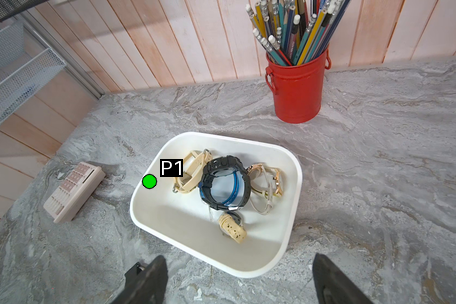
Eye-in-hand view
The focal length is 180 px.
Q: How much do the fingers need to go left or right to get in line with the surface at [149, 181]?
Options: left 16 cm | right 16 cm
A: left 16 cm
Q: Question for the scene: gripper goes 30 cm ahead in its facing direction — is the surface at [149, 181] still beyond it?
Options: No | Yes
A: No
